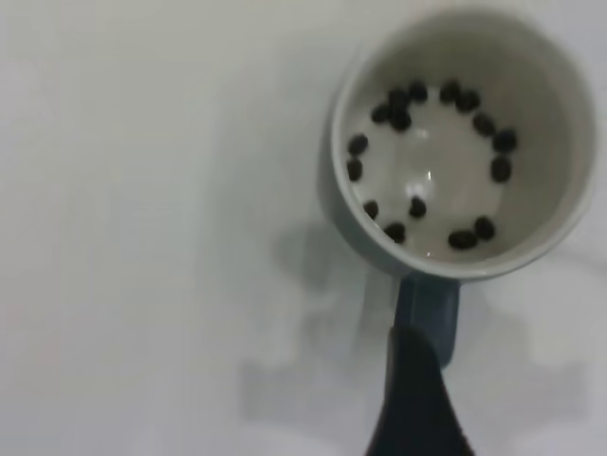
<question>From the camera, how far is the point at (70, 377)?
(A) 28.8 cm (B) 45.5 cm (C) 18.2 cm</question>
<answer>A</answer>
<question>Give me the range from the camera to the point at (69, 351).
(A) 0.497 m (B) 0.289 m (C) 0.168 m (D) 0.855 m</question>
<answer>B</answer>
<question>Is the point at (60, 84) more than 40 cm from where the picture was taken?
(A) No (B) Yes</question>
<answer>A</answer>
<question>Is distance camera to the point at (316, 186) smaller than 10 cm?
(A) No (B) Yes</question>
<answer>A</answer>
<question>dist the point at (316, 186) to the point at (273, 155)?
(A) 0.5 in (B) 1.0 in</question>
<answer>B</answer>
